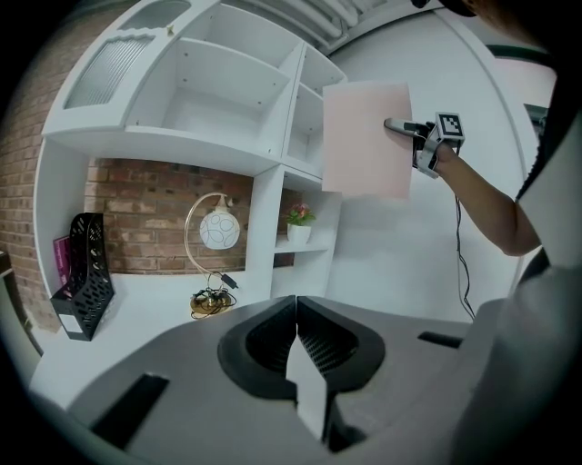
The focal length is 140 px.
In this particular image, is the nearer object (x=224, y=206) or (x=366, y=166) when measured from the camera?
(x=366, y=166)

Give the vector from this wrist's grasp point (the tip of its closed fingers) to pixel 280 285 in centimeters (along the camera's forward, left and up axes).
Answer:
(53.0, 6.3, -21.4)

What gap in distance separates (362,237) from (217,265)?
708mm

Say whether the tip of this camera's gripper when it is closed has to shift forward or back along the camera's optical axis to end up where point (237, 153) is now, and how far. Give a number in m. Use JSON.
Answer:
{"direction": "forward", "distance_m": 0.210}

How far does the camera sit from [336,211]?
1.777ft

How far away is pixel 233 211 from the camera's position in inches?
23.58

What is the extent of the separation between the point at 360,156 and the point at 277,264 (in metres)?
0.617

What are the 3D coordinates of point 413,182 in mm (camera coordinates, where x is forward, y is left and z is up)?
(441, -503, 203)

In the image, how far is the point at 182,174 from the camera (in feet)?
1.461

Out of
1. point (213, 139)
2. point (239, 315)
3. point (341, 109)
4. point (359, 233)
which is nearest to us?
point (239, 315)

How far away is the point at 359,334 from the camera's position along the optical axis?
48mm

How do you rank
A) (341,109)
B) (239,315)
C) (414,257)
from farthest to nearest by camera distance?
(414,257) > (341,109) > (239,315)

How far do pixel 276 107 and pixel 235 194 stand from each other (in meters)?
0.397

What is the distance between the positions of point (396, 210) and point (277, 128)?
1.836 feet

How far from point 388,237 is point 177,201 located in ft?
2.955

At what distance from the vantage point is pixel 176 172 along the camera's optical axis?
431mm

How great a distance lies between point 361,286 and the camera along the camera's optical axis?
61.3 cm

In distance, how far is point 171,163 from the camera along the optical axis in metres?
0.409

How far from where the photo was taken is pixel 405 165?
26.5cm

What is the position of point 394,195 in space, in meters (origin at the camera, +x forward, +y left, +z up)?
(0.301, -0.265, 0.091)

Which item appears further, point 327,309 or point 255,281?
point 255,281

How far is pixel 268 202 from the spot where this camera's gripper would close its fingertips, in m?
0.341

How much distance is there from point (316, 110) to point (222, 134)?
1.302 feet

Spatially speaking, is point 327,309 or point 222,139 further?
point 222,139

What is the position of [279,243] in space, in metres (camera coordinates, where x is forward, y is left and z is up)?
(0.467, 0.042, -0.045)

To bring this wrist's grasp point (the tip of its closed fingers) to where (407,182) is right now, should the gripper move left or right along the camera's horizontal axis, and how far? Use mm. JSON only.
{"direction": "right", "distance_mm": 286}

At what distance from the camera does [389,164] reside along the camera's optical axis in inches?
11.09
